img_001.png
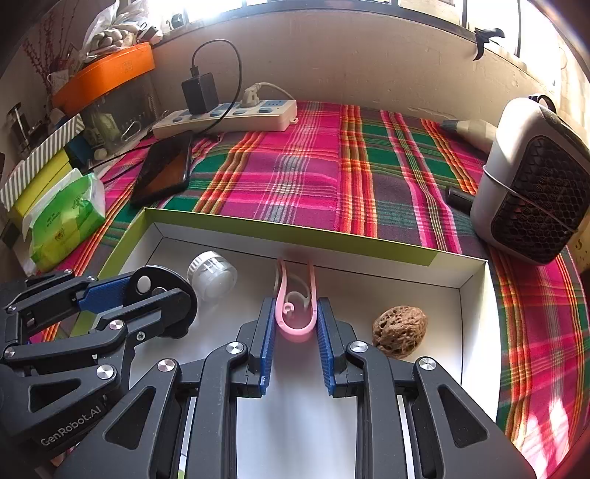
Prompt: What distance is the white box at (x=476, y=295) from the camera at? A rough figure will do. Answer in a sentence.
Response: The z-distance from the camera to the white box at (x=476, y=295) is 10 cm.

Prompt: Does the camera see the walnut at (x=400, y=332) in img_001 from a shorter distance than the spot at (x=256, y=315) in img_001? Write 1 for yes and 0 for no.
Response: 1

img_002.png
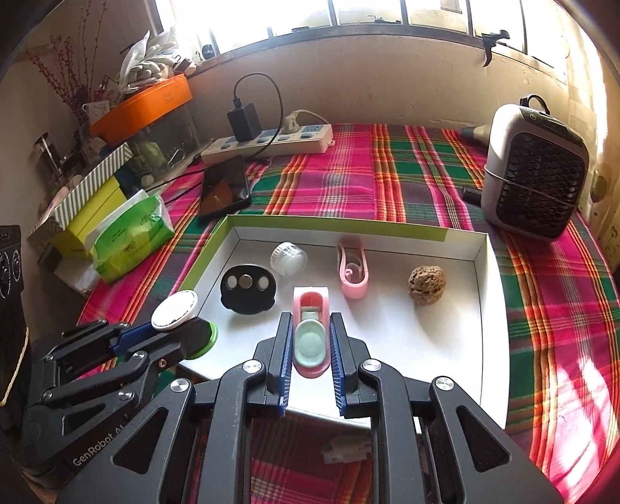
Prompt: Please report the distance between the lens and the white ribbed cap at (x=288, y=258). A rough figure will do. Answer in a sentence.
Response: The distance between the lens and the white ribbed cap at (x=288, y=258) is 19 cm.

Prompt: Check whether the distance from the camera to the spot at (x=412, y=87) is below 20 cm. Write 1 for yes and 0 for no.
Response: 0

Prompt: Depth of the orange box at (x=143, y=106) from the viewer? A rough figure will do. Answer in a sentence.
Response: The distance between the lens and the orange box at (x=143, y=106) is 31 cm.

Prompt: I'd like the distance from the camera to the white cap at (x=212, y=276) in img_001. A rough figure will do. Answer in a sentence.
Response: Along the camera's viewing axis, the white cap at (x=212, y=276) in img_001 is 12 cm out.

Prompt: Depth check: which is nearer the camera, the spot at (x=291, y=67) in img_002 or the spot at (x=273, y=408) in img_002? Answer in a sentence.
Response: Between the spot at (x=291, y=67) in img_002 and the spot at (x=273, y=408) in img_002, the one that comes first in depth is the spot at (x=273, y=408) in img_002.

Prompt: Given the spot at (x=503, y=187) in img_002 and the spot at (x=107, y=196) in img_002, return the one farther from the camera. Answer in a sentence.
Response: Comparing how far the spot at (x=503, y=187) in img_002 and the spot at (x=107, y=196) in img_002 are from the camera, the farther is the spot at (x=107, y=196) in img_002.

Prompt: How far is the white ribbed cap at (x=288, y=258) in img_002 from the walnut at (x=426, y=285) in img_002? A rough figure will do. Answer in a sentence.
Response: In the real scene, the white ribbed cap at (x=288, y=258) in img_002 and the walnut at (x=426, y=285) in img_002 are separated by 11 cm, point to point.

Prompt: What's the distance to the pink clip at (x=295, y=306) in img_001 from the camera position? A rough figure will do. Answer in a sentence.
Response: The depth of the pink clip at (x=295, y=306) in img_001 is 12 cm.

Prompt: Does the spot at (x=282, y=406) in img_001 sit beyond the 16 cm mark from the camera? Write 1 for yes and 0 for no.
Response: 0

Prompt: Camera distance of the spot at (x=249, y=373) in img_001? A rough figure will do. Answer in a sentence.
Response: The camera sees the spot at (x=249, y=373) in img_001 at a depth of 7 cm.

